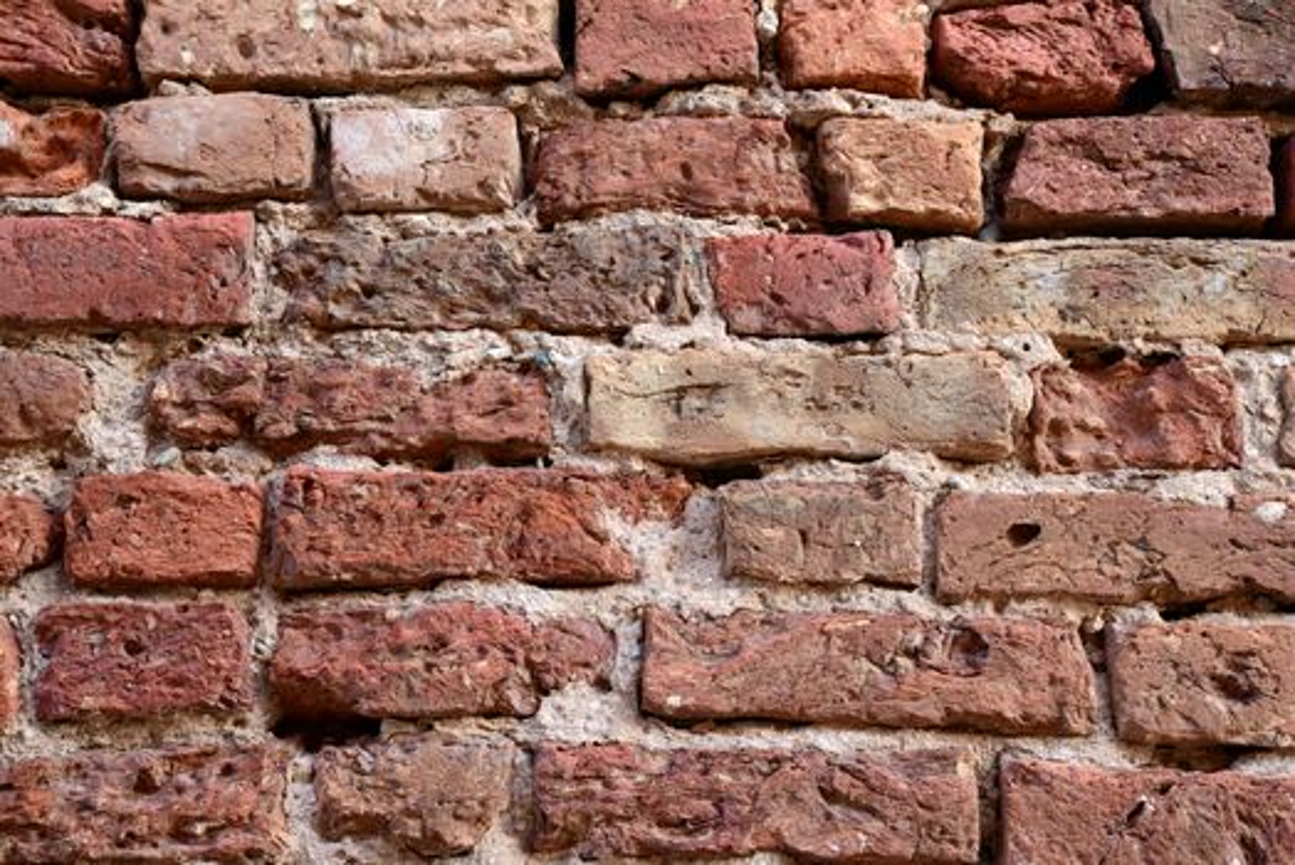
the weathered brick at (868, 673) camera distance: 141.7 cm
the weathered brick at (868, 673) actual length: 25.0 cm
